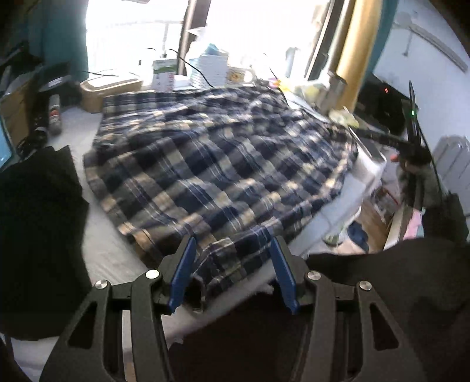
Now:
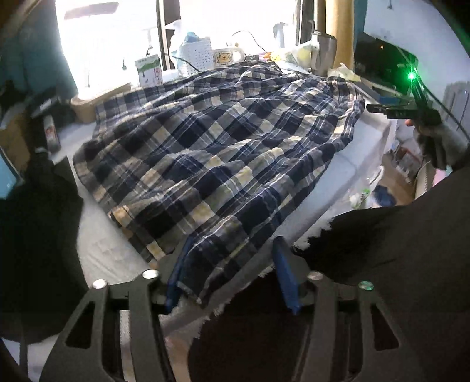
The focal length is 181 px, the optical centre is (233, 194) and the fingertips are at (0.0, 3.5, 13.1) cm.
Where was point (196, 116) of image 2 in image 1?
[210, 148]
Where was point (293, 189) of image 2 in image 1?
[282, 233]
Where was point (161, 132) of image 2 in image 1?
[175, 155]
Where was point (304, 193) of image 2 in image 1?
[291, 236]
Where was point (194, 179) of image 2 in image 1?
[207, 215]
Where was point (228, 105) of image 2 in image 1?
[238, 140]
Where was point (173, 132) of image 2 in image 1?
[186, 158]
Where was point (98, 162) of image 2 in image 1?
[109, 170]
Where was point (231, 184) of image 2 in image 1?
[236, 224]
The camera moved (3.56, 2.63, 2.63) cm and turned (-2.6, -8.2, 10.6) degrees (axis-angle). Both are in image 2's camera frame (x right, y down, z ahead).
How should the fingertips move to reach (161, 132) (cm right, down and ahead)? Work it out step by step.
Same point in image 1: (175, 155)
Lens distortion: too large to triangulate
Depth ≈ 18.0 cm
Right of the camera ≈ -8.0 cm
Down from the camera ≈ -6.9 cm
Offset = (right, down, depth) - fingertips = (-8.0, -6.9, 18.0) - (0.0, 3.5, 13.1) = (-8.0, -10.4, 4.9) cm
Between the fingers? no
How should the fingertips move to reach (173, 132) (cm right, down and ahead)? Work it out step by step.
Same point in image 1: (186, 158)
Lens distortion: too large to triangulate
Depth ≈ 18.3 cm
Right of the camera ≈ -6.6 cm
Down from the camera ≈ -6.9 cm
Offset = (right, down, depth) - fingertips = (-6.6, -6.9, 18.3) - (0.0, 3.5, 13.1) = (-6.6, -10.4, 5.2) cm
Between the fingers? no
